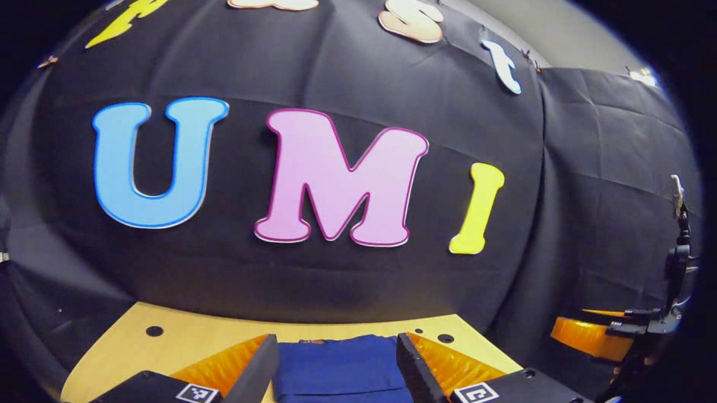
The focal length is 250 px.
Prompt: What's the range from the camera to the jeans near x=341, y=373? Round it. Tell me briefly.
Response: The estimated depth of the jeans near x=341, y=373 from the camera is 0.42 m.

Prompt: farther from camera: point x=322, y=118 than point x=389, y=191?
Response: No

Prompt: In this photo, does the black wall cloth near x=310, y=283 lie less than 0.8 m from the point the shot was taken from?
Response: Yes

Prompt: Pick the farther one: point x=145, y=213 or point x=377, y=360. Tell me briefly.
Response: For point x=145, y=213 versus point x=377, y=360, the deeper object is point x=377, y=360.

